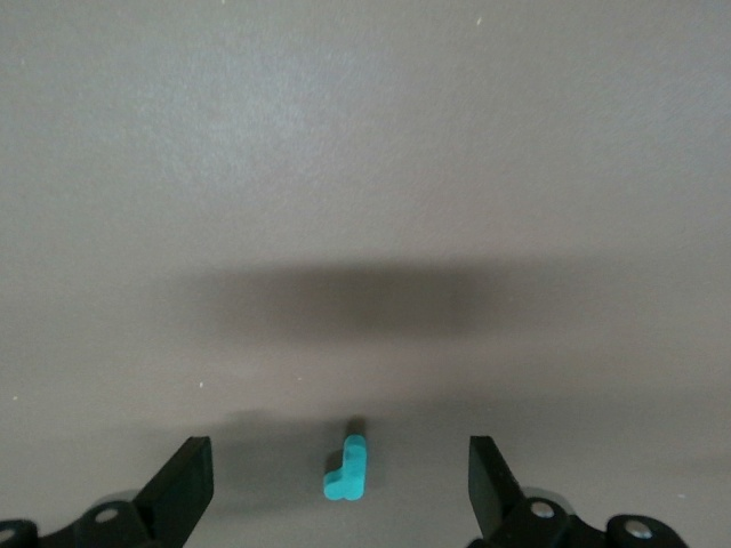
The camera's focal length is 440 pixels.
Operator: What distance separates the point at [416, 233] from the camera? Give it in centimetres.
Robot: 17 cm
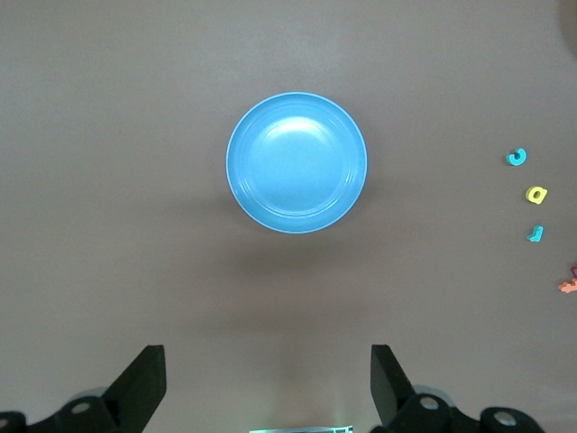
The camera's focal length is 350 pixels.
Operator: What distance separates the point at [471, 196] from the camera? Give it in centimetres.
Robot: 53 cm
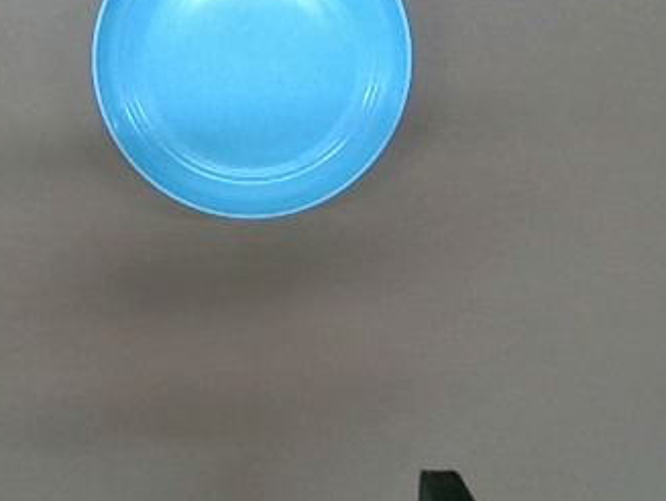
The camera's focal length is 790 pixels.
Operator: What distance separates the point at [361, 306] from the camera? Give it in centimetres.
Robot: 57 cm
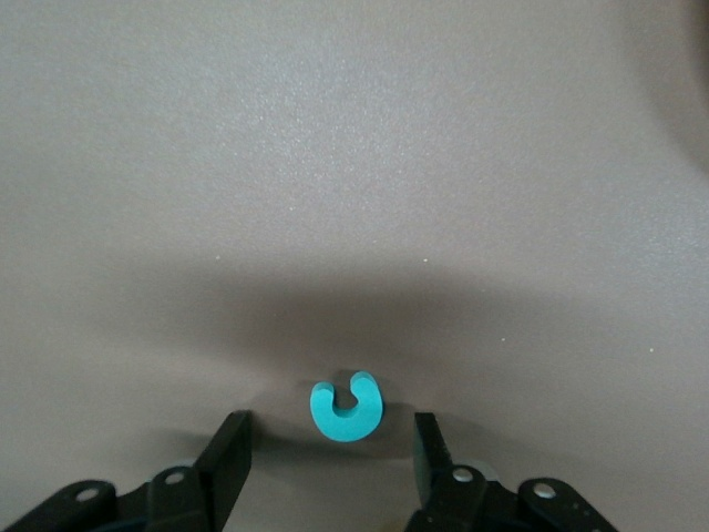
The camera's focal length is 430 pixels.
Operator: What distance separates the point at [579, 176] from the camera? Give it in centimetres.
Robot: 15 cm
